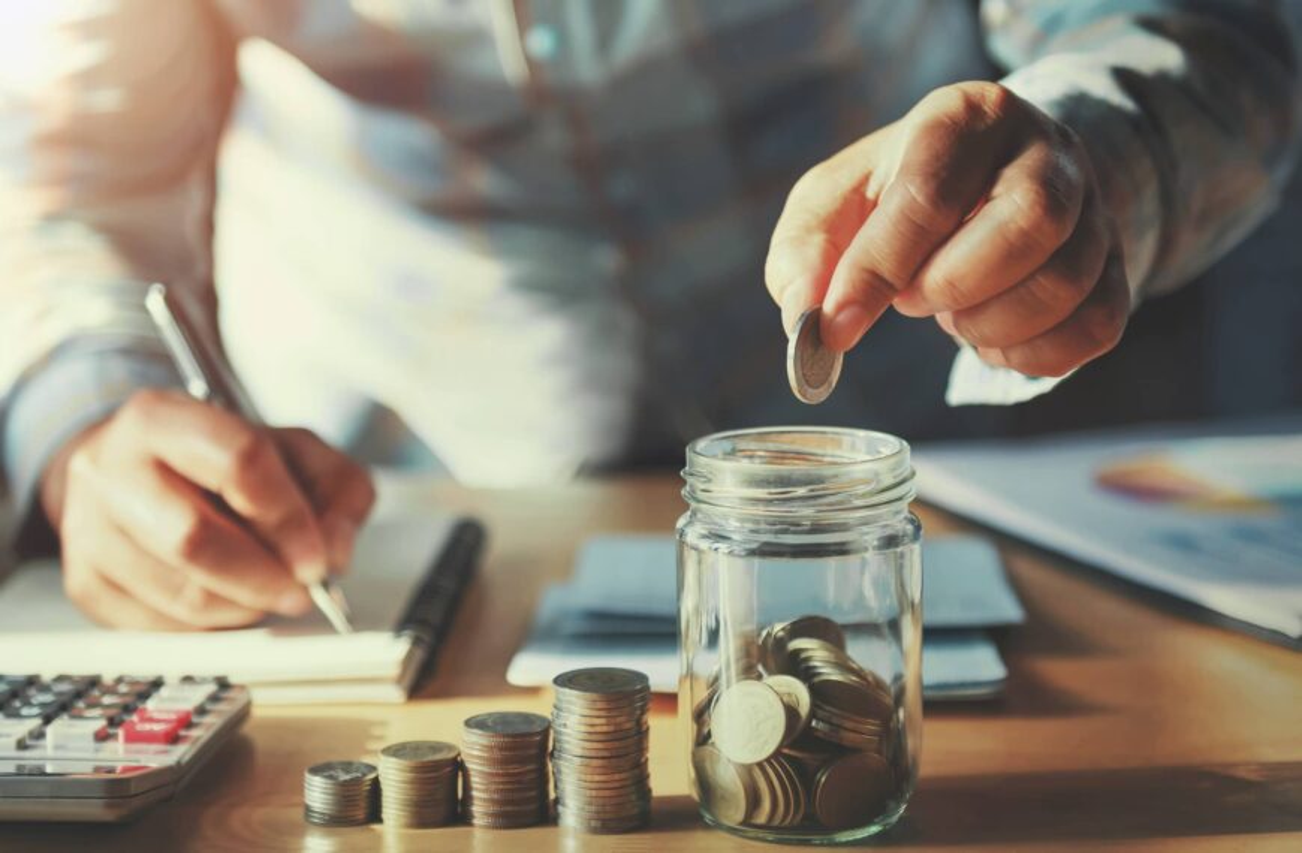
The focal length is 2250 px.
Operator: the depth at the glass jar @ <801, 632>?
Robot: roughly 604 millimeters
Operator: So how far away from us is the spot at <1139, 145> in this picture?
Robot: roughly 791 millimeters
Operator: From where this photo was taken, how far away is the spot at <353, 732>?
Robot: roughly 678 millimeters
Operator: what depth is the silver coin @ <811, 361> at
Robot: roughly 621 millimeters
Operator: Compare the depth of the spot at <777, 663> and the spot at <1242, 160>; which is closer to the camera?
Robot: the spot at <777, 663>
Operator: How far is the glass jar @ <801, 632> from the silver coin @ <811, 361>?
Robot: roughly 75 millimeters
